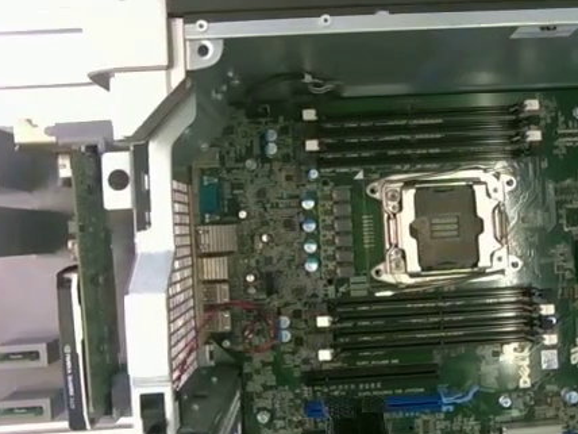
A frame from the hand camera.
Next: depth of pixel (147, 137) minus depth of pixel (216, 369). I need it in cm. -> -11.2cm
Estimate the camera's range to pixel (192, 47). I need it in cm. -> 21.8cm
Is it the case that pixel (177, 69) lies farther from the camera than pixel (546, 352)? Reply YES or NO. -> NO
